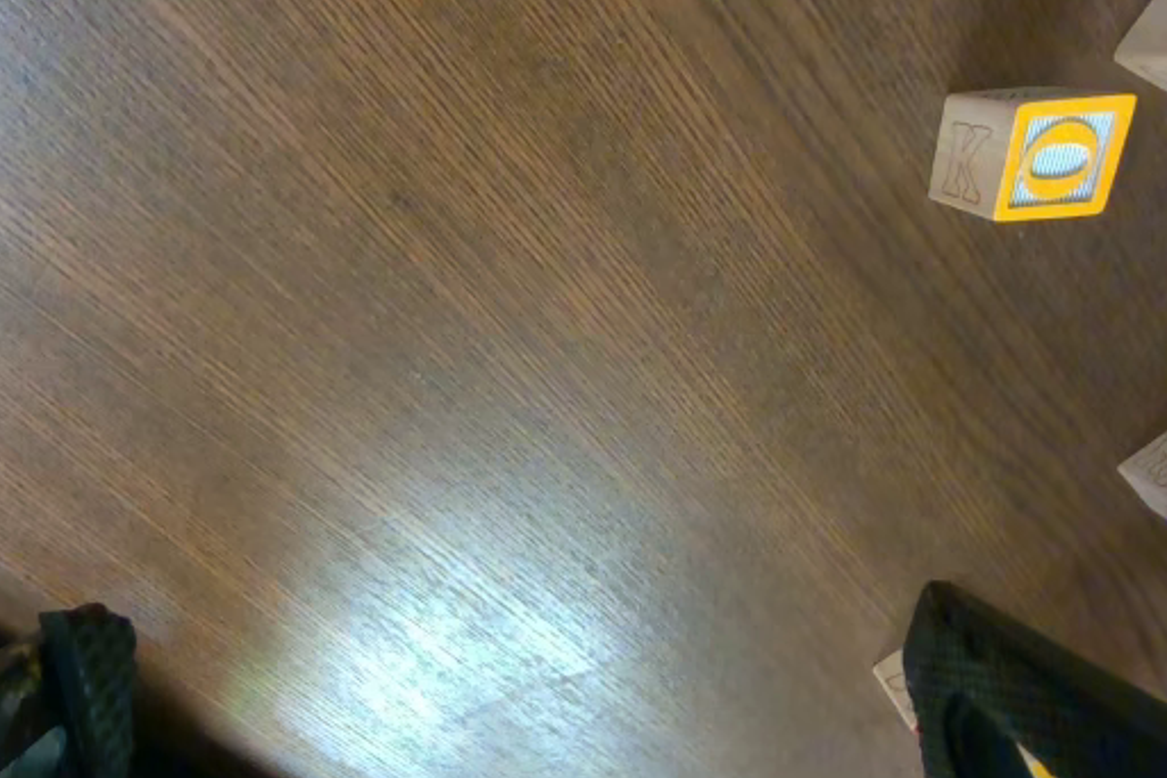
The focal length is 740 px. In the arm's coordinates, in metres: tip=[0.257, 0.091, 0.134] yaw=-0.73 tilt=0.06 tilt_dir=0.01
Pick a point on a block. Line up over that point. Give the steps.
Block: at (1029, 149)
Going straight down, the gripper lands at: (474, 298)
Error right in the picture ≈ 0.142 m
Error up in the picture ≈ 0.049 m
Picture right, in the arm's axes = (cos(yaw), sin(yaw)) = (cos(-0.73), sin(-0.73)) = (0.745, -0.667)
Picture up, in the arm's axes = (-sin(yaw), cos(yaw)) = (0.667, 0.745)
Move = error right · picture right + error up · picture up = 0.142 · (0.745, -0.667) + 0.049 · (0.667, 0.745) = (0.138, -0.058) m
Target = tip + move = (0.257, 0.091) + (0.138, -0.058) = (0.395, 0.033) m
Length of the move = √(0.138² + (-0.058)²) = 0.150 m
Lined up before the move (within 0.02 m)? 0.150 ≥ 0.02, so no
